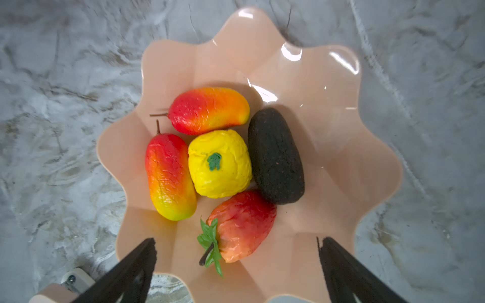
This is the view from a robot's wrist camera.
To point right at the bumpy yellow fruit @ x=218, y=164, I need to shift 2 cm left and 1 cm up.
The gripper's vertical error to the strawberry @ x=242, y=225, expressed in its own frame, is 3 cm down.
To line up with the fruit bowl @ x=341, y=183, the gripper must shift right.
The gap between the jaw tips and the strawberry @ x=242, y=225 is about 5 cm.
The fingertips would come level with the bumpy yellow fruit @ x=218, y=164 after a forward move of 6 cm.
